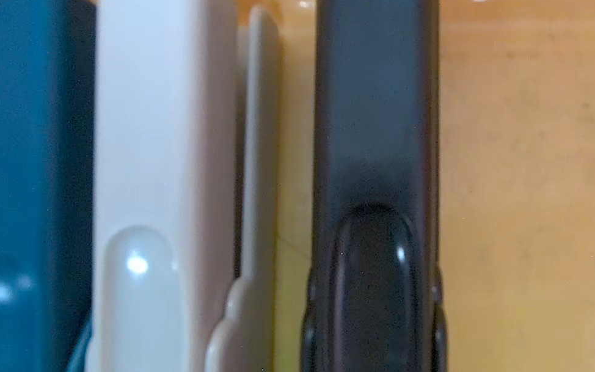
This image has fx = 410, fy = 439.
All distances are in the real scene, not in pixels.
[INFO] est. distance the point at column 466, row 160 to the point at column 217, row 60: 6 cm
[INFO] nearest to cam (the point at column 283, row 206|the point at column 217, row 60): the point at column 217, row 60
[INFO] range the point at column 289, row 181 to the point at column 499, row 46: 6 cm
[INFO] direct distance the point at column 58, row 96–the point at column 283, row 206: 5 cm
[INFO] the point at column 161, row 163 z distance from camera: 8 cm
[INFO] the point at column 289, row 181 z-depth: 11 cm
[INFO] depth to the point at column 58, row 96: 9 cm
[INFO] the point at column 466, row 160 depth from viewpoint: 10 cm
